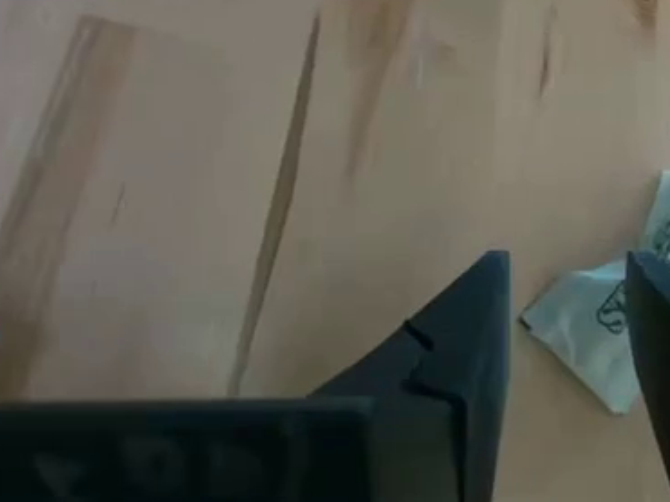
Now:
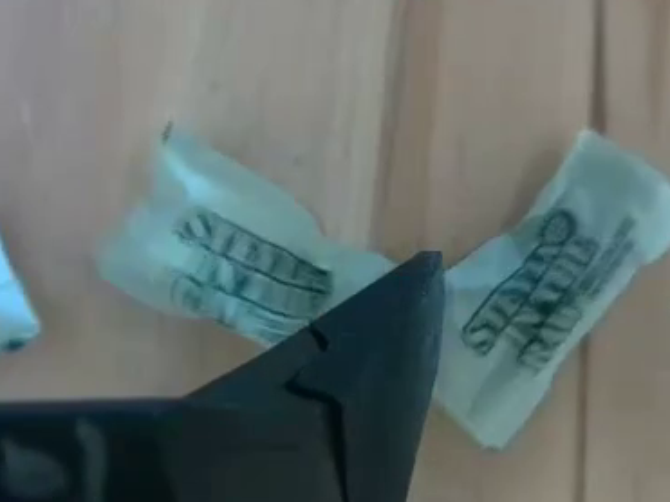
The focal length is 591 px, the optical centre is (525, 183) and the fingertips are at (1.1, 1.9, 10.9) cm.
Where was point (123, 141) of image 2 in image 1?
out of view
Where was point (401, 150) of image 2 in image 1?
[46, 191]
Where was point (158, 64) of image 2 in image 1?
out of view
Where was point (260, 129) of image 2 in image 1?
out of view
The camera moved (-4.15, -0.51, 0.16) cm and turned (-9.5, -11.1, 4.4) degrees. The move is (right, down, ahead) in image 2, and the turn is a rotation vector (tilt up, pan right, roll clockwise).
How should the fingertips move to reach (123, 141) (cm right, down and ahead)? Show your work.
Match in image 1: out of view, so can't triangulate
Depth ~ 11.4 cm
Right of the camera = (x - centre x) * depth / focal length = (123 - 525) * 11.4 / 591 = -7.8 cm
Down from the camera = (y - centre y) * depth / focal length = (141 - 183) * 11.4 / 591 = -0.8 cm
Offset = (right, down, depth) - fingertips = (-7.8, -0.8, 11.4) - (1.1, 1.9, 10.9) = (-8.9, -2.7, 0.5) cm
Between the fingers? no
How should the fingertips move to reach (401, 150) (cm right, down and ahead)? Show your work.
Match in image 1: (46, 191)
Lens distortion: small
Corrected for the turn = (46, 191) rotated by (9.5, 11.1, -4.4) degrees = (208, 126)
Disparity in x = 208 - 401 = -193 px
Pixels from centre = 208 - 525 = -317 px
Depth = (focal length * move right - pixels from centre * move ahead) / disparity = (591 * (-4.15) - (-317) * 0.16) / (-193) = (-2452.65 - (-50.72)) / (-193) = -2401.93 / (-193) = 12.4 cm
Right of the camera = (x - centre x) * depth / focal length = (401 - 525) * 12.4 / 591 = -2.6 cm
Down from the camera = (y - centre y) * depth / focal length = (150 - 183) * 12.4 / 591 = -0.7 cm
Offset = (right, down, depth) - fingertips = (-2.6, -0.7, 12.4) - (1.1, 1.9, 10.9) = (-3.7, -2.6, 1.5) cm
Between the fingers? no
